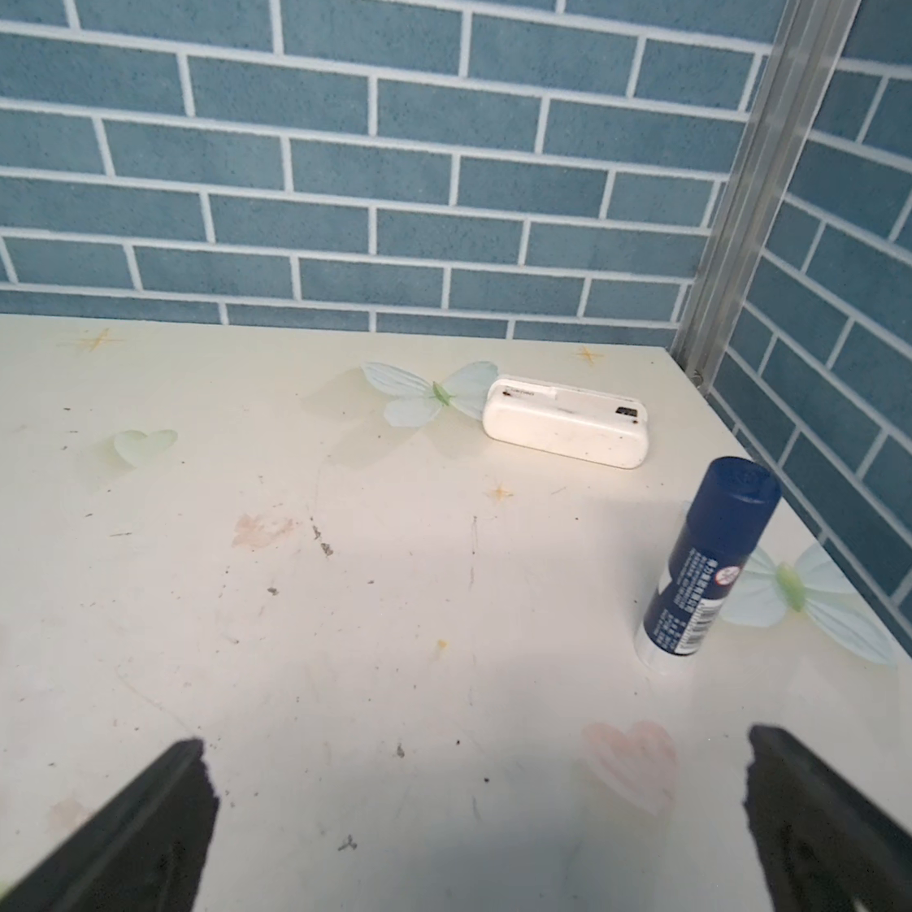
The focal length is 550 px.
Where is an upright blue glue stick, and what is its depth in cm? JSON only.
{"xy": [711, 562], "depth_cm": 20.5}
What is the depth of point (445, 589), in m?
0.265
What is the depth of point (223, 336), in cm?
42.8
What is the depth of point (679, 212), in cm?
47.0
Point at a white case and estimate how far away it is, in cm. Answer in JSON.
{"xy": [568, 421], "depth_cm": 34.5}
